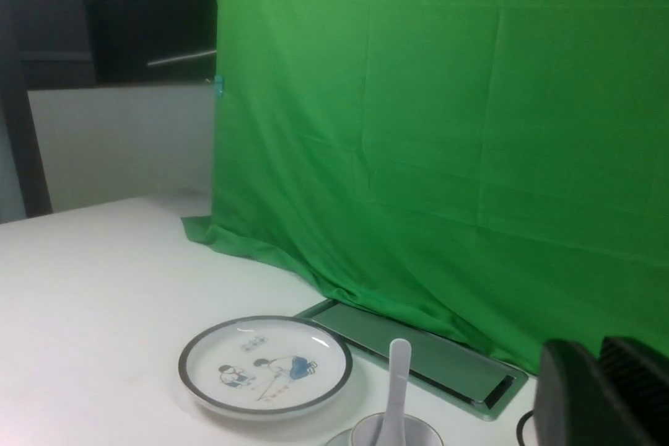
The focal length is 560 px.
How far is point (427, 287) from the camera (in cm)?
77.2
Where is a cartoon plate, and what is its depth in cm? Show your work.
Pixel: (264, 366)
Opposite edges: (178, 368), (350, 368)
Span in the image = 350 - 178 = 172 px
True span: about 18.5 cm
Distance from the camera = focal length * true span / span in the image = 560 * 18.5 / 172 = 60.2 cm
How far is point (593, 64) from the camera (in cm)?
59.9
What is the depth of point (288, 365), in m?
0.66
